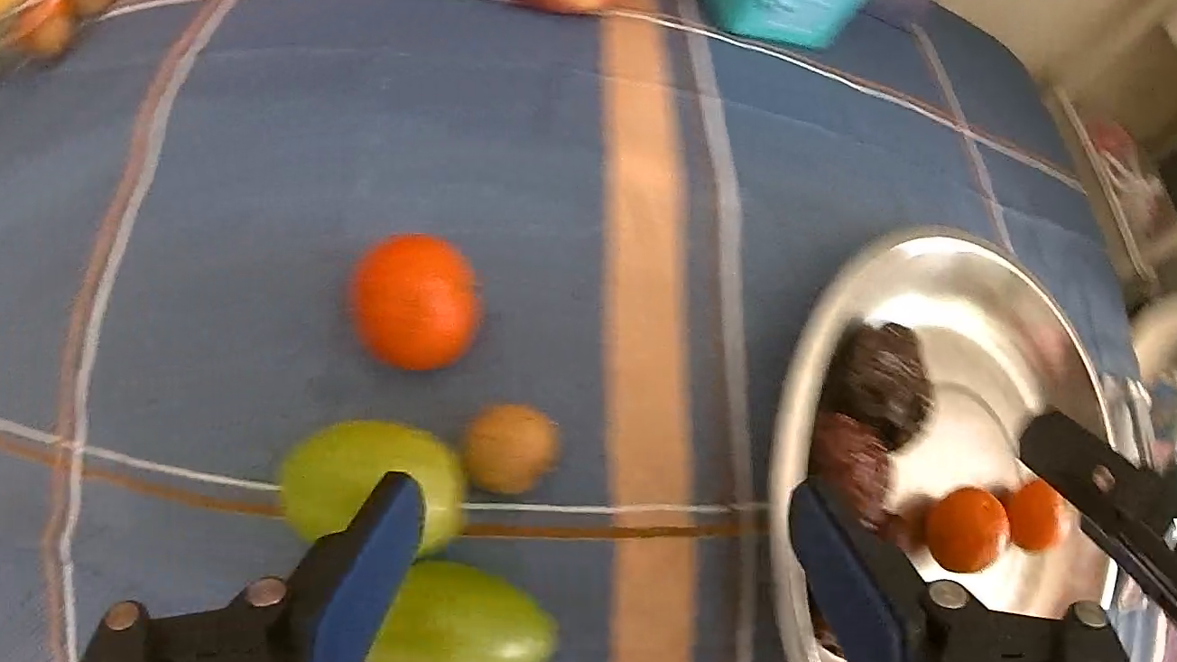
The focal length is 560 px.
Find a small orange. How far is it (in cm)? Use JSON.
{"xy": [412, 304], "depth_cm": 13.9}
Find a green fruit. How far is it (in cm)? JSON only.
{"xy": [458, 634], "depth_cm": 11.6}
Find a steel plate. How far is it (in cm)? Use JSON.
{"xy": [1005, 358], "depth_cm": 22.3}
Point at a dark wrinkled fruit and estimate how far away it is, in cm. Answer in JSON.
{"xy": [849, 455], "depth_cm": 15.4}
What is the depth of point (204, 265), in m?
0.155
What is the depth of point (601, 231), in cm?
19.0
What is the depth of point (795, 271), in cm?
20.6
